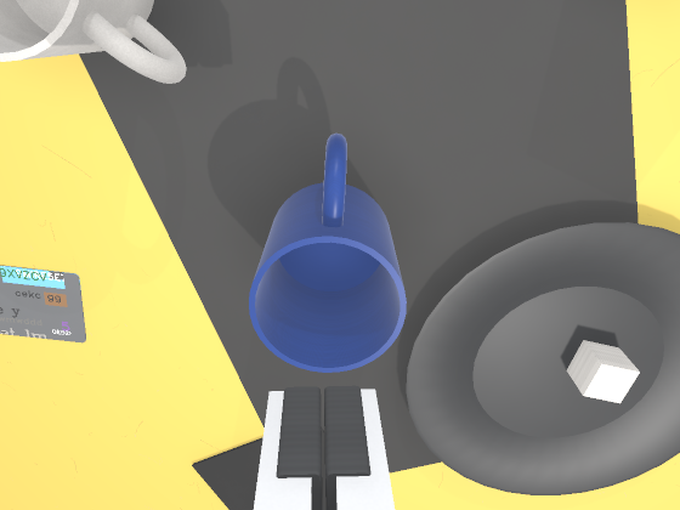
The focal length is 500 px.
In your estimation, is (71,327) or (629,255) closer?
(629,255)

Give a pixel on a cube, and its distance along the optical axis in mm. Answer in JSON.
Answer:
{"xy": [602, 372], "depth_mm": 314}

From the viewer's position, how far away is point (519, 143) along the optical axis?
0.285 meters

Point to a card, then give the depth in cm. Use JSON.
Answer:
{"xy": [16, 300], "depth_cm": 32.7}

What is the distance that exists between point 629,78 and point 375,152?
0.459ft

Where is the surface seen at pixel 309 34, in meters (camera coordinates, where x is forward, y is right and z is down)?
(0.261, -0.016, -0.115)

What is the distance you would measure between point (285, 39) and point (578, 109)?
0.163 metres

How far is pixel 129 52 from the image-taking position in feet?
0.658

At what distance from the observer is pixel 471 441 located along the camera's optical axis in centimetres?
36.4

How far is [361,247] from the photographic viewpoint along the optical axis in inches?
8.67

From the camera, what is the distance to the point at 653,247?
0.296 meters

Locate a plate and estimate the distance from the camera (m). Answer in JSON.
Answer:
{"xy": [527, 345], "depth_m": 0.337}

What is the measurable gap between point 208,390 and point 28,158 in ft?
0.626

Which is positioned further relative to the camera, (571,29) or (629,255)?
(629,255)

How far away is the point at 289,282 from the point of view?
12.08 inches

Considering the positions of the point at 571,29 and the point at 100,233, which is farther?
the point at 100,233

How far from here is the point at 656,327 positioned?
1.085ft

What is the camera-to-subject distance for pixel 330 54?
0.265 meters

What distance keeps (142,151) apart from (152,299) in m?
0.099

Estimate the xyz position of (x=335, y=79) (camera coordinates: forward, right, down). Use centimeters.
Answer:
(27.0, -0.3, -9.5)

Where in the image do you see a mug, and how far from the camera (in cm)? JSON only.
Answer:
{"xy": [328, 282], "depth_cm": 31.7}
